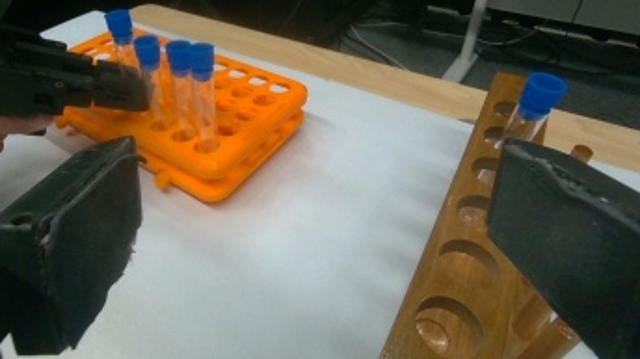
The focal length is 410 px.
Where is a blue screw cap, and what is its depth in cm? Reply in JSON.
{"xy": [546, 86], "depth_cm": 18.5}
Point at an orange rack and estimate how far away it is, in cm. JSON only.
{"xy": [261, 99], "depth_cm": 32.9}
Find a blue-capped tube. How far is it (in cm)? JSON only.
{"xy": [203, 95], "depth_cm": 25.3}
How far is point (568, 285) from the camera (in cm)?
6.9
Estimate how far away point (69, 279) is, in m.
0.064
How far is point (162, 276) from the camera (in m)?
0.256
